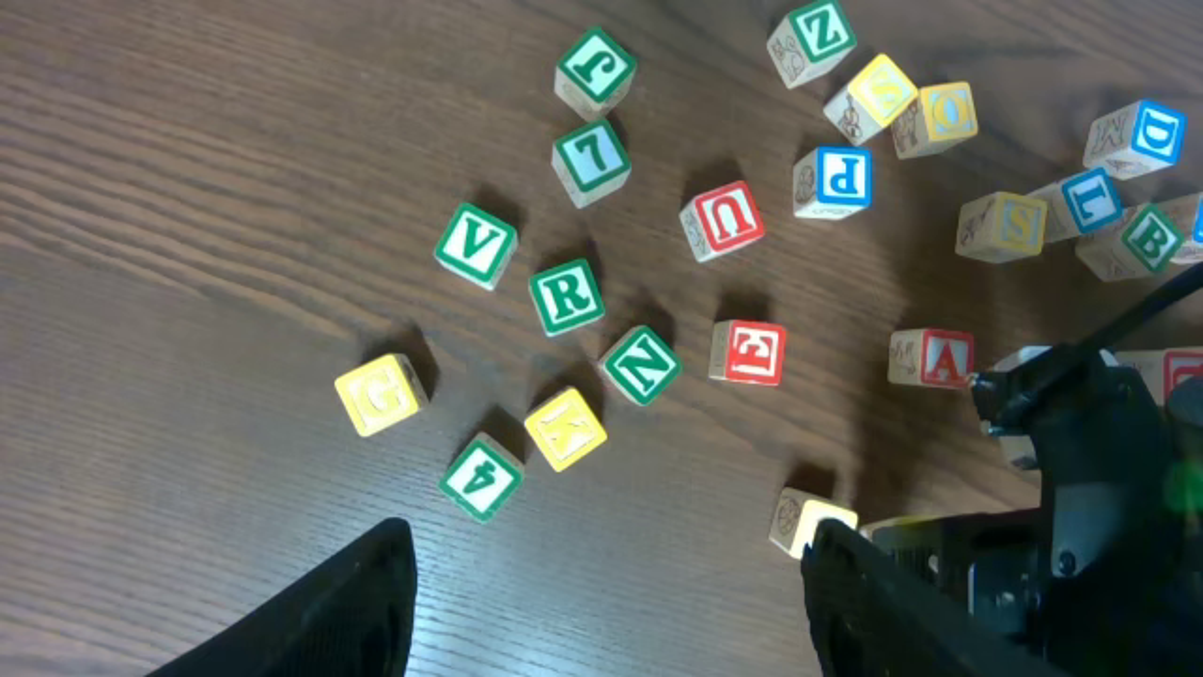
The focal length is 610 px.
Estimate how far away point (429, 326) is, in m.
0.318
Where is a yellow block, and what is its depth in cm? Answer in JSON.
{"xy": [884, 91], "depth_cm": 31.9}
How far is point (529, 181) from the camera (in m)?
0.327
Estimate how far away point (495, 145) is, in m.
0.326
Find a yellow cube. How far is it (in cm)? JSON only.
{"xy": [566, 429], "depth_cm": 29.4}
